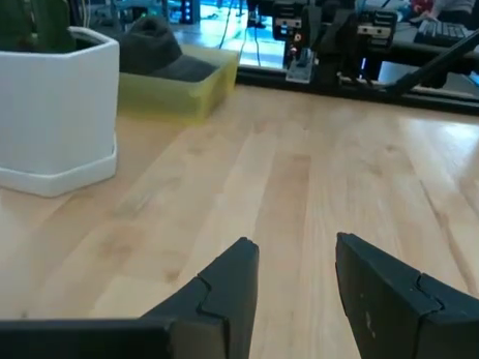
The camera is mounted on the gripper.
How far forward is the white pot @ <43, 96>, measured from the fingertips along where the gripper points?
Around 0.19 m forward.
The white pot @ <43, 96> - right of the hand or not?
No.
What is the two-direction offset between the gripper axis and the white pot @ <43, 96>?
Shift 0.20 m left and 0.03 m up.
